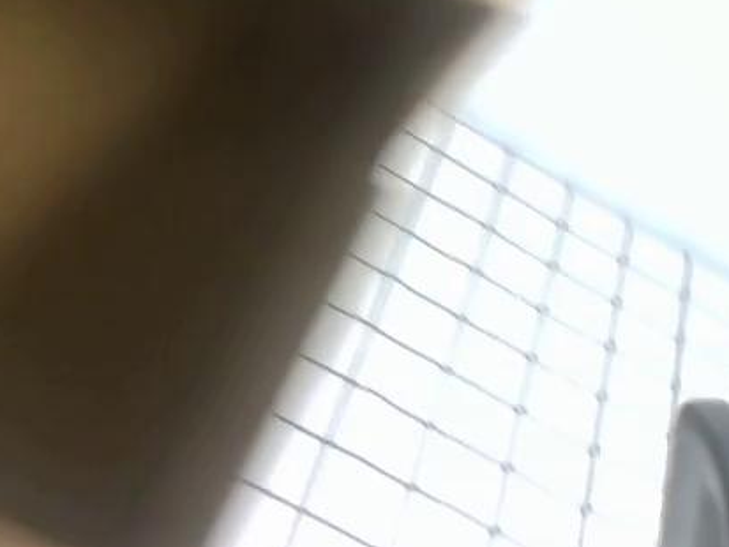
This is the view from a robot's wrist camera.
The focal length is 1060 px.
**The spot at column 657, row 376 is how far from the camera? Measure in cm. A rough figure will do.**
Approximately 64 cm.

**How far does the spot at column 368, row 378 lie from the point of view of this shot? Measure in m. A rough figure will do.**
Maybe 0.54 m.

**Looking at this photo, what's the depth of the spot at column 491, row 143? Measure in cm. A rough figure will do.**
The spot at column 491, row 143 sits about 69 cm away.

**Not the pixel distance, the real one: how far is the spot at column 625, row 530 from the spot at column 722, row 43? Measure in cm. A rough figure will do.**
Estimated: 27 cm.

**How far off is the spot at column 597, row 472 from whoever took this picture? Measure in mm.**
Depth: 571 mm.

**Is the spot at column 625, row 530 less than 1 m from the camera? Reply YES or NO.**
YES

